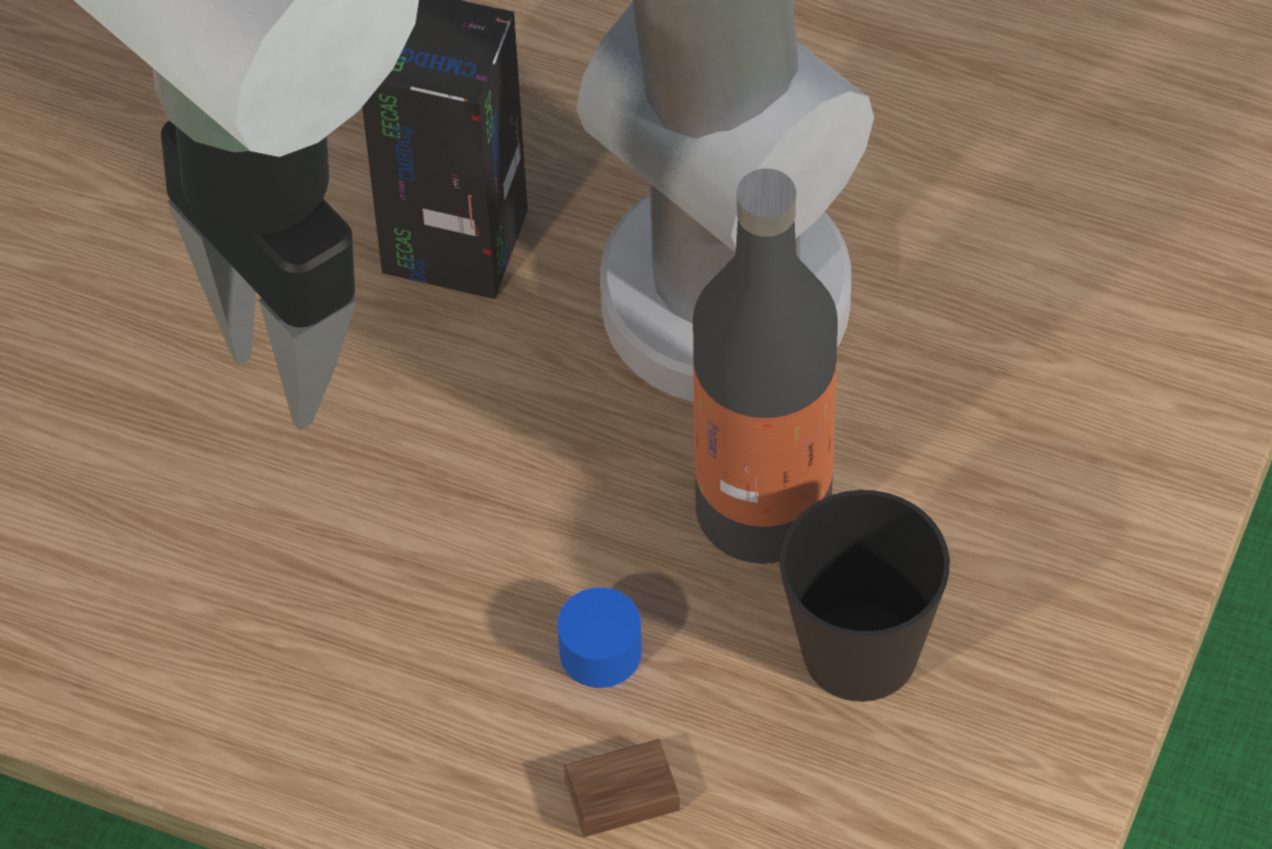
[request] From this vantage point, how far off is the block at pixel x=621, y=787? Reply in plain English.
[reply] About 2.38 metres.
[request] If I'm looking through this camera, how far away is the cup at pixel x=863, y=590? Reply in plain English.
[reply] Close to 2.45 metres.
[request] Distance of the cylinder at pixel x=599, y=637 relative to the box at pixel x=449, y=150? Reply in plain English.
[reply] approx 0.28 metres
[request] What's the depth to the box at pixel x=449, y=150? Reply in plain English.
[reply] Estimated at 2.46 metres.
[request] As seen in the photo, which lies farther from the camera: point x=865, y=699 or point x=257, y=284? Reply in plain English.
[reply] My answer is point x=865, y=699.
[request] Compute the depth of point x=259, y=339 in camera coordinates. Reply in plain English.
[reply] I'd say 2.56 metres.
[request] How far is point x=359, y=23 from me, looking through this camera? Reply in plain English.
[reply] I'd say 1.96 metres.
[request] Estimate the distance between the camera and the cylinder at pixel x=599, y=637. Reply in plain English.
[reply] 2.42 metres, roughly.
